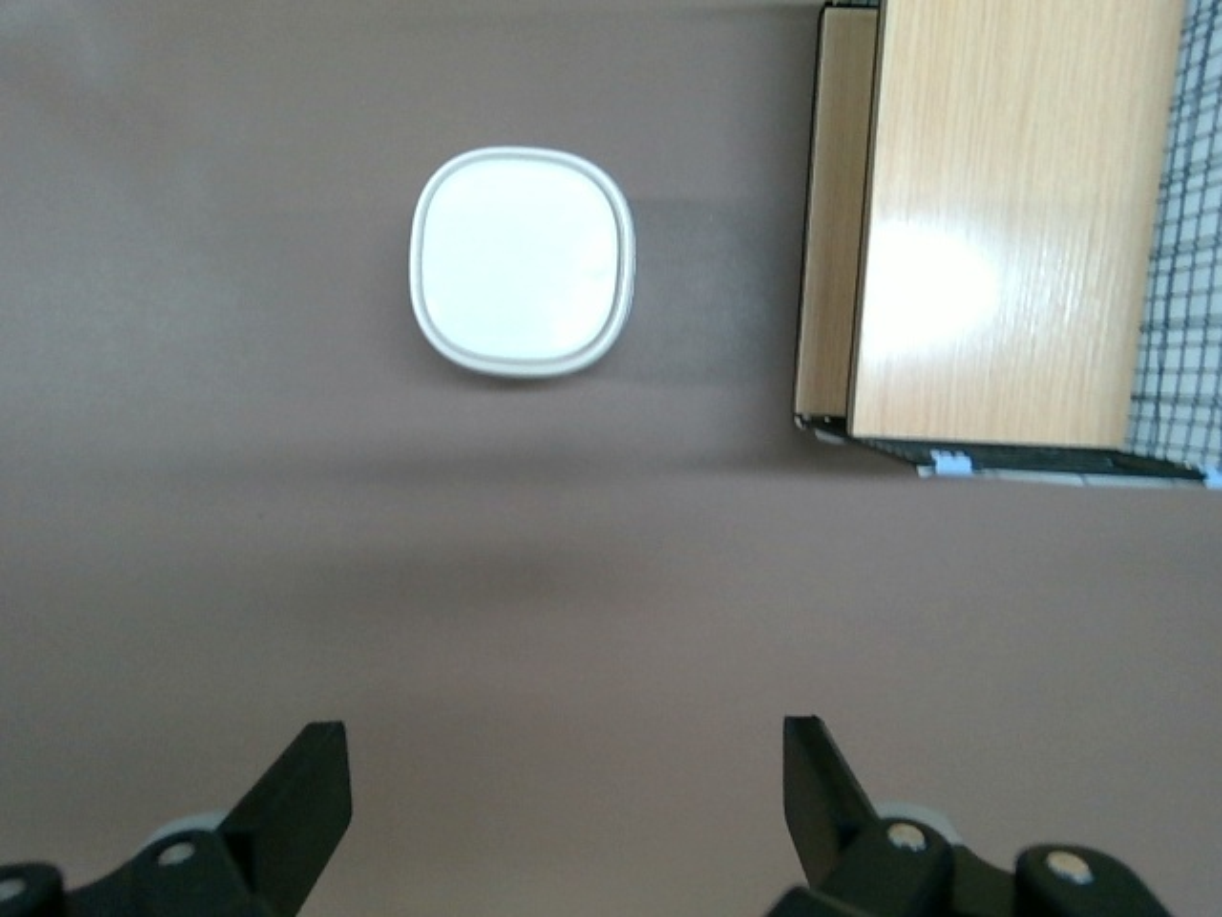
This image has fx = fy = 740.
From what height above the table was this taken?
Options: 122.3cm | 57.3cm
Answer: 57.3cm
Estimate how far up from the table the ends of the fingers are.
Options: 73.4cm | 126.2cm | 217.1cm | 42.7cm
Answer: 42.7cm
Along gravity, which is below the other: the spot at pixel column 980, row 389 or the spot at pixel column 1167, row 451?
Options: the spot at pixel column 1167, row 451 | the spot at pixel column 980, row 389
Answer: the spot at pixel column 980, row 389
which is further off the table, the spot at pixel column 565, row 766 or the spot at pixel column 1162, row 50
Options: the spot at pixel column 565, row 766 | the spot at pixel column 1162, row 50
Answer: the spot at pixel column 1162, row 50
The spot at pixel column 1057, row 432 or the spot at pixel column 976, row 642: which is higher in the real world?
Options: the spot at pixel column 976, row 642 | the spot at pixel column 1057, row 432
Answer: the spot at pixel column 1057, row 432
